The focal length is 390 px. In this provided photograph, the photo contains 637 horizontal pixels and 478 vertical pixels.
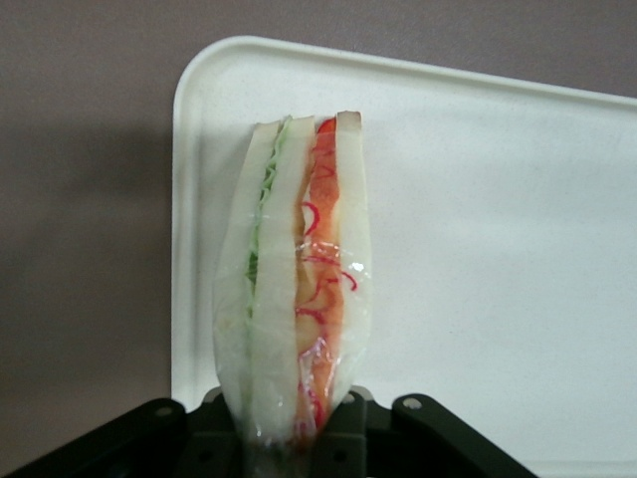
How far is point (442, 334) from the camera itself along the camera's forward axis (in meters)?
0.24

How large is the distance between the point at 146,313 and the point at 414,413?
0.16 m

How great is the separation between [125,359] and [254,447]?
15.9cm

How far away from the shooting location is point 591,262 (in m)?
0.24

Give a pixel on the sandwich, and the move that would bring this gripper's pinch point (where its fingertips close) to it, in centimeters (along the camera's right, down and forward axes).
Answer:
(298,288), offset (0.5, -3.9, -5.0)

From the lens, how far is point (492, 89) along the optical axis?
0.20 metres

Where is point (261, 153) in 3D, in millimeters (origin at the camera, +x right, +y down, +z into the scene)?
(-24, -36, 156)

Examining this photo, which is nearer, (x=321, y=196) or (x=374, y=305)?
(x=321, y=196)

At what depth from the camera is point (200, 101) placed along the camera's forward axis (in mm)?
182

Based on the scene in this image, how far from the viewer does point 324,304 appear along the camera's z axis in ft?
0.37

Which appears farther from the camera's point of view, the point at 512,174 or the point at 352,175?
the point at 512,174

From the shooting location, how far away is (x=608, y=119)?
0.21 metres

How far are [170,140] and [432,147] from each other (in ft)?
0.44

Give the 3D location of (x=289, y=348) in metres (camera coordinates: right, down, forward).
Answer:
(-0.009, 0.028, 0.105)

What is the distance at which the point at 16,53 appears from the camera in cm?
17.0

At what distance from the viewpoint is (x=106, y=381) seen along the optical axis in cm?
22.6

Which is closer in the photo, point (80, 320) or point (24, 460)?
point (80, 320)
